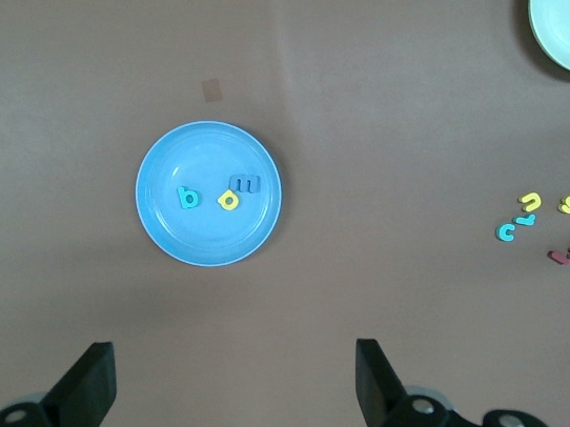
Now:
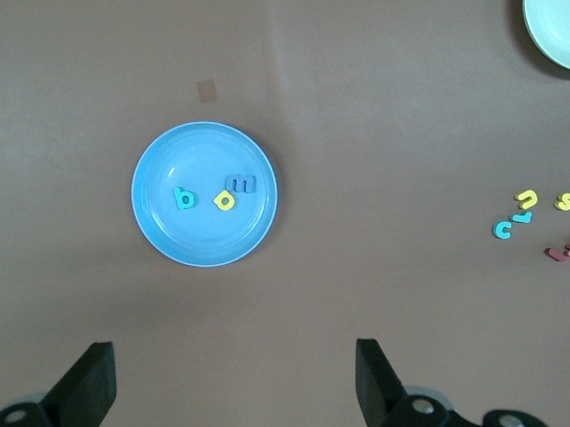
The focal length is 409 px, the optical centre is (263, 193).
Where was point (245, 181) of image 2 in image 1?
[249, 181]
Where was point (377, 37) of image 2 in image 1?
[382, 38]
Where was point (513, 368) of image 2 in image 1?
[515, 370]
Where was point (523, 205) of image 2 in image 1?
[526, 208]
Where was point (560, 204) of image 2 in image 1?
[563, 207]
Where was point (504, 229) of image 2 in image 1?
[507, 232]
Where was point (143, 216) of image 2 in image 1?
[147, 214]
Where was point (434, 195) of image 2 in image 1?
[438, 196]
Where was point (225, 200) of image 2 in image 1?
[229, 199]
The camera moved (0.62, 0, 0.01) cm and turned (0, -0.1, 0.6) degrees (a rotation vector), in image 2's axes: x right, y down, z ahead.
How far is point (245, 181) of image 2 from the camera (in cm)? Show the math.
Same point in image 1: (249, 181)
Lens distortion: small
With the camera's turn undone = (249, 181) rotated by (0, 0.1, -0.6) degrees = (250, 181)
Parallax in x = 250 - 245 = 5 px, too small to triangulate
Depth by eye ≈ 56.7 cm
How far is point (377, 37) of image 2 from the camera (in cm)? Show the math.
Same point in image 1: (382, 38)
Lens distortion: small
With the camera's turn undone = (382, 38) rotated by (0, 0.1, -0.6) degrees = (381, 37)
Parallax in x = 381 - 377 = 4 px, too small to triangulate
Depth by eye ≈ 55.4 cm
